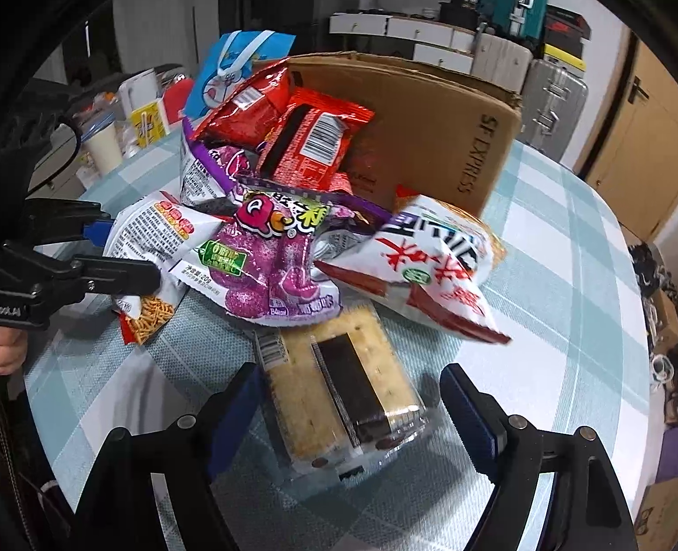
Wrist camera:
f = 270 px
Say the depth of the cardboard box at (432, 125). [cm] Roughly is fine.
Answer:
14 cm
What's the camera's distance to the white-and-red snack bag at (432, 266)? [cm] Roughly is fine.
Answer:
12 cm
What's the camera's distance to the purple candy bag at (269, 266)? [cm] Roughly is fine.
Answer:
13 cm
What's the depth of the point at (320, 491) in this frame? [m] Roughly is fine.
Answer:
0.10 m
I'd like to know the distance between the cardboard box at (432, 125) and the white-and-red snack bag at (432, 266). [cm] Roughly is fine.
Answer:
10 cm
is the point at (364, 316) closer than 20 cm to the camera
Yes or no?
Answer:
yes
